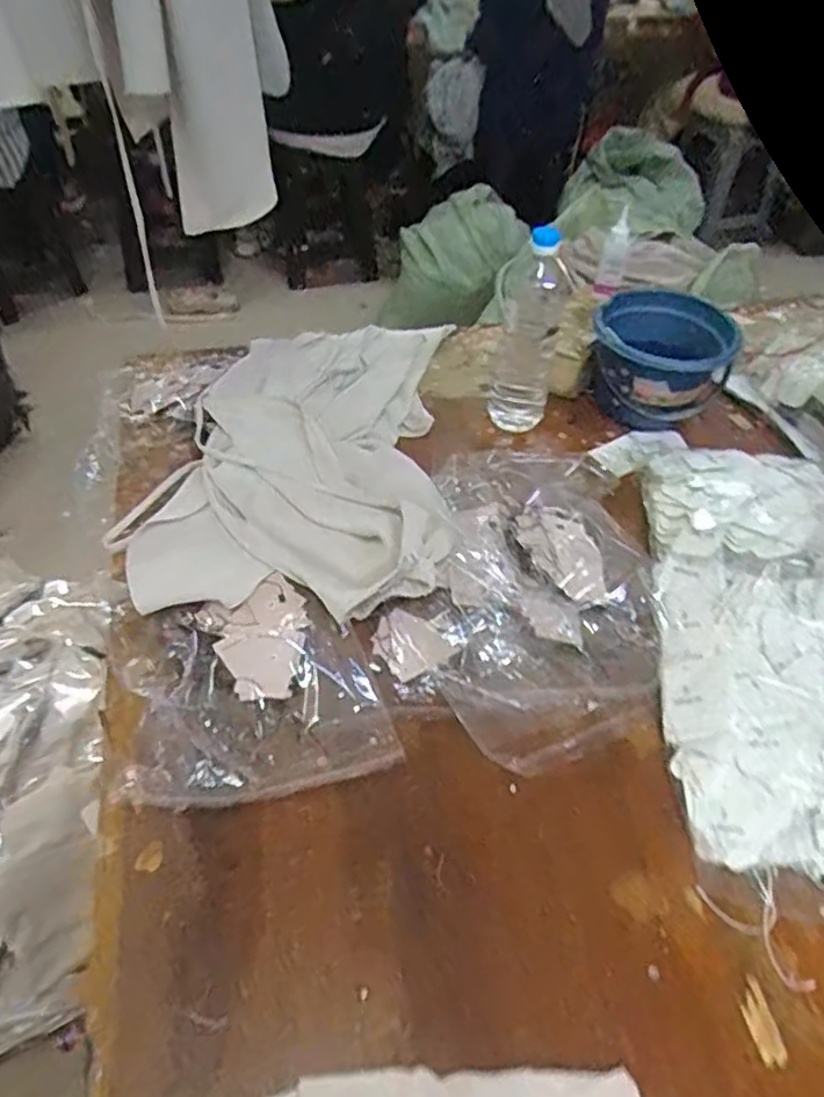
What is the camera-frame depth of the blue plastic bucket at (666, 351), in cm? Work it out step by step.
Edges: (590, 354), (739, 353)
Real size across the line of sight ≈ 20.9 cm
Size in pixels = √((739 − 590)² + (354 − 353)²) = 149 px
Focal length ≈ 720 px
Depth = focal length × real size ÷ size in pixels = 720 × 20.9 ÷ 149 = 101.0 cm
